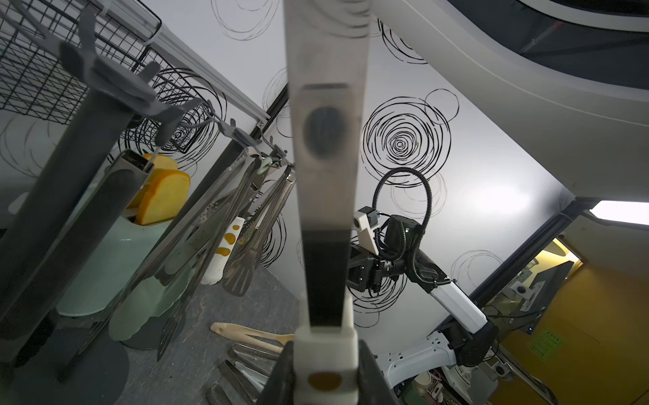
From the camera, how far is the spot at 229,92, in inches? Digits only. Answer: 24.9
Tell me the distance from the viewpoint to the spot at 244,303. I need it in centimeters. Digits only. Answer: 61.4
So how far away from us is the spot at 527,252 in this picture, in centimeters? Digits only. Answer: 67.5
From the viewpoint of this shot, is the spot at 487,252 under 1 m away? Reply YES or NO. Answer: YES.
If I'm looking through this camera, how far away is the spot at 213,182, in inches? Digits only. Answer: 9.9
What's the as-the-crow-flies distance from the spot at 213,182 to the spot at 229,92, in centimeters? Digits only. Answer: 48.9
